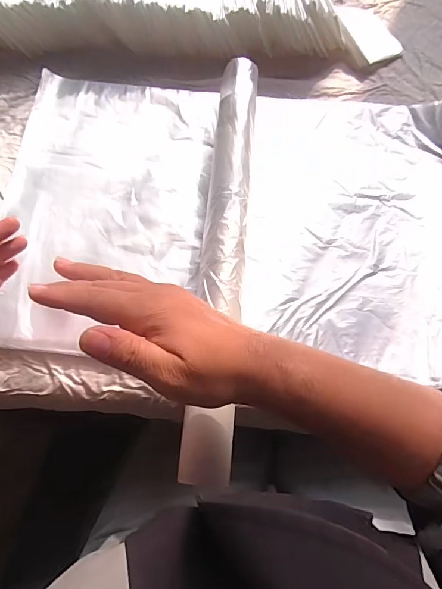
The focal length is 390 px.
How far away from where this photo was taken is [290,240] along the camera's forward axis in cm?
39.3

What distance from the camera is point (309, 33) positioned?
447 millimetres

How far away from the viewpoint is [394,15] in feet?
1.680

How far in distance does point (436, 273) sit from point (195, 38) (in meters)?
0.371

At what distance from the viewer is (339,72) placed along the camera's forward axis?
0.478 m

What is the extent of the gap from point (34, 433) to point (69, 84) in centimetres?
64.3

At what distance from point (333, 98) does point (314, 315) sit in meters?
0.272

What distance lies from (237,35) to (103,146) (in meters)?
0.202

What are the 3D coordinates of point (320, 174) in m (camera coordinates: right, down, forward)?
(0.106, -0.128, 0.418)

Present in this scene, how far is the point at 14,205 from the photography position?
38.9 cm

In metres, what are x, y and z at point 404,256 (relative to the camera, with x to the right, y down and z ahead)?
(0.181, -0.037, 0.385)

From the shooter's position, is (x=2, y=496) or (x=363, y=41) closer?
(x=363, y=41)

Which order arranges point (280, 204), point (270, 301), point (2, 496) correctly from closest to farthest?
point (270, 301), point (280, 204), point (2, 496)

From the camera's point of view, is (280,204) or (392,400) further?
(280,204)

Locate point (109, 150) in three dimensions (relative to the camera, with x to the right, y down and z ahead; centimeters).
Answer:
(-11.9, -15.4, 42.1)

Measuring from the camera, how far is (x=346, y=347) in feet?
1.170

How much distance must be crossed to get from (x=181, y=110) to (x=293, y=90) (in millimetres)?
135

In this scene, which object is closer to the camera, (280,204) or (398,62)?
(280,204)

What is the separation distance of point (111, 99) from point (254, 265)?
0.256 m

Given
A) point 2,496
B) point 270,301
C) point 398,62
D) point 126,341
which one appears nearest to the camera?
point 126,341

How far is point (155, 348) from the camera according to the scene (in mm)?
206

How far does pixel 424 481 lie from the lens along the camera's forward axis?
8.79 inches

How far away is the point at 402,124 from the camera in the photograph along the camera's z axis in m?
0.438
